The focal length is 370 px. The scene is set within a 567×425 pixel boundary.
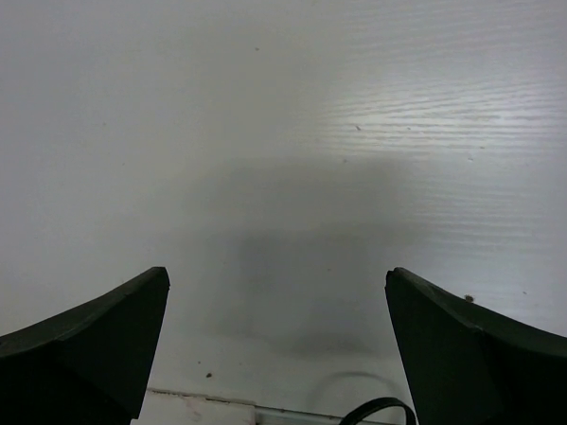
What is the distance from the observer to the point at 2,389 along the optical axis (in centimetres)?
5.9

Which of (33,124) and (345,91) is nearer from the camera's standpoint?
(345,91)

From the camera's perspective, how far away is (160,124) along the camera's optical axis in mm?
247

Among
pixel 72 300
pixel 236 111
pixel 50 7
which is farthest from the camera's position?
pixel 72 300

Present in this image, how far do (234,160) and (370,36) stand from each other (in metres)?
0.107

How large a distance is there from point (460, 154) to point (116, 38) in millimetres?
228

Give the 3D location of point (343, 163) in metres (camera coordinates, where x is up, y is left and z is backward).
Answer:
(0.029, -0.035, -0.221)

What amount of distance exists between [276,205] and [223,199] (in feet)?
0.118

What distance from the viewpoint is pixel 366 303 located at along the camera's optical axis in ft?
0.746

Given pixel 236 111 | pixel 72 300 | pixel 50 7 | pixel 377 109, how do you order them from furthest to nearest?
pixel 72 300 → pixel 50 7 → pixel 236 111 → pixel 377 109

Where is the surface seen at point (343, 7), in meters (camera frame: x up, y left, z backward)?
(0.116, -0.034, -0.210)

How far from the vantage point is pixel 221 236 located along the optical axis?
246 mm

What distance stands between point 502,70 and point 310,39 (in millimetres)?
105

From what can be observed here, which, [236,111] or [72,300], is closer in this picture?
[236,111]

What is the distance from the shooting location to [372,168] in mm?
217

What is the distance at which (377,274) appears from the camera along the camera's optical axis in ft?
0.734

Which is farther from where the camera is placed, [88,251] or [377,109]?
[88,251]

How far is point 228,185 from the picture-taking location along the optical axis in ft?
0.789

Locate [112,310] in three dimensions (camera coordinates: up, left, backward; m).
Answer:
(-0.026, 0.045, -0.097)

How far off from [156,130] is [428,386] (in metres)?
0.217

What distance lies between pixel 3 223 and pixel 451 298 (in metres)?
0.329

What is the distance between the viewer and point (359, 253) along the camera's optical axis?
0.738 feet

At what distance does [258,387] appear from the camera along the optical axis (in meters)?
0.254
